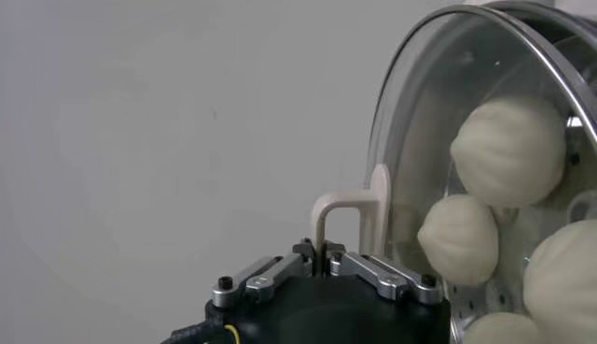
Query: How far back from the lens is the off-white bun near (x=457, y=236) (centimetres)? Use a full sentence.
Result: The off-white bun near (x=457, y=236) appears at a camera distance of 24.8cm.
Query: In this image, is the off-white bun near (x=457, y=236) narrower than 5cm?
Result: No
